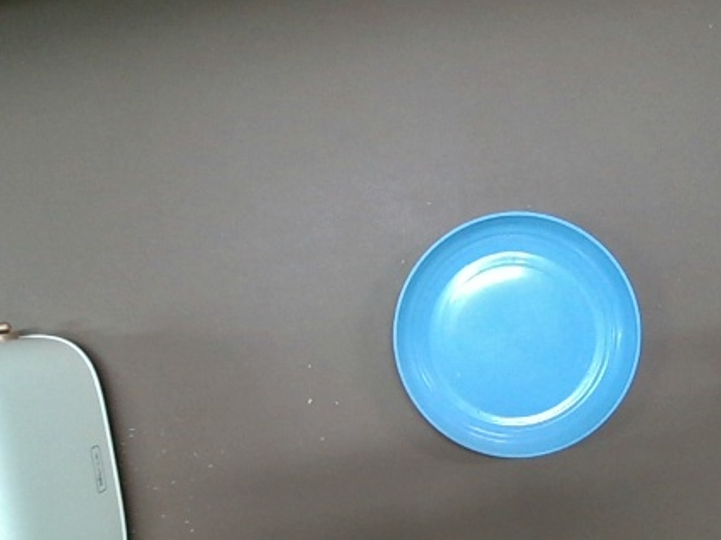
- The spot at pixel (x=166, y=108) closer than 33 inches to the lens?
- Yep.
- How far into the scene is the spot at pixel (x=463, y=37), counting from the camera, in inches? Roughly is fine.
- Roughly 22 inches.
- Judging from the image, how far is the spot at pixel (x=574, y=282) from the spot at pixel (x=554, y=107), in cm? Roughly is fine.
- Roughly 15 centimetres.
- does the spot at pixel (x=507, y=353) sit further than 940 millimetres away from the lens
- Nope.
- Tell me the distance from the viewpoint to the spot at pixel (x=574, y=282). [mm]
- Roughly 532 millimetres.
